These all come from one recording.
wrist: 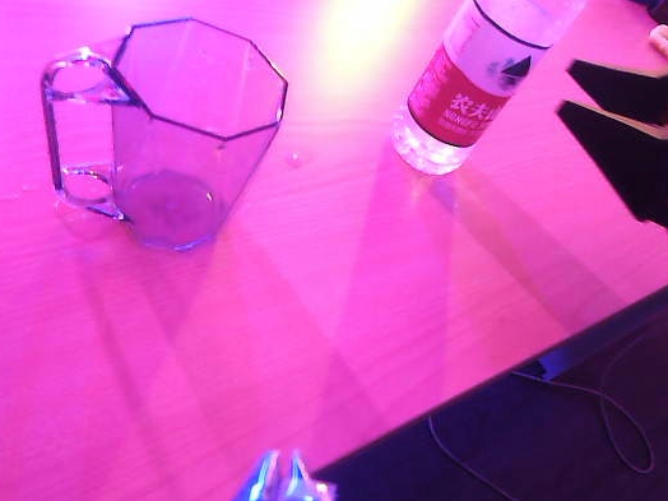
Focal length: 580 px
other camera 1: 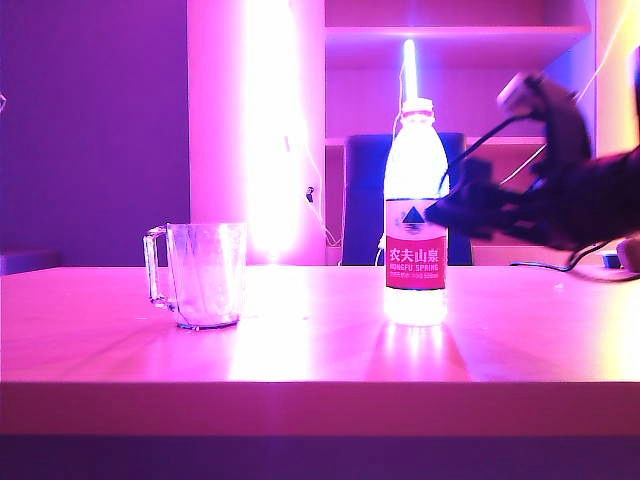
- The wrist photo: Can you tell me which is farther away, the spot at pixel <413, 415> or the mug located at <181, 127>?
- The spot at pixel <413, 415> is deeper.
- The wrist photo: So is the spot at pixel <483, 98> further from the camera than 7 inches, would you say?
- Yep.
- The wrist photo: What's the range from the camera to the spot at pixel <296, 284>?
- Somewhere near 13.9 inches.
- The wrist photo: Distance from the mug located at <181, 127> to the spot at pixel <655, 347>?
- Looks like 76.5 inches.
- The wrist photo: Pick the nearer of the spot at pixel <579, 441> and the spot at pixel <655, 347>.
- The spot at pixel <579, 441> is closer.
